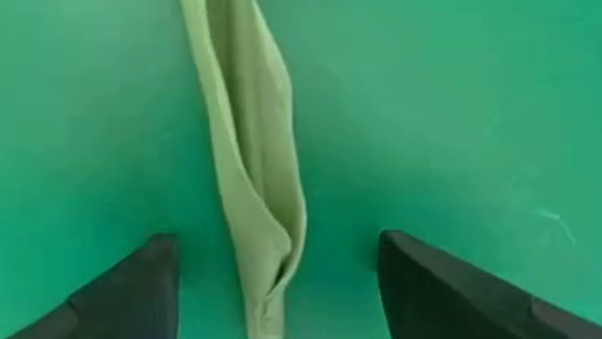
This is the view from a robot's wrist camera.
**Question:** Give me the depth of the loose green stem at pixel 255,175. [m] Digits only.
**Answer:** 0.104

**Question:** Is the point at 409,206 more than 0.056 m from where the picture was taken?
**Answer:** Yes.

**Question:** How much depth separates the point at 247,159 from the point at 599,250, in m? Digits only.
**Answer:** 0.023

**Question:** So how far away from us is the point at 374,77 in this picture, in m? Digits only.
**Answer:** 0.112

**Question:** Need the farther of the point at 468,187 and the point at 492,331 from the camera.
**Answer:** point at 468,187

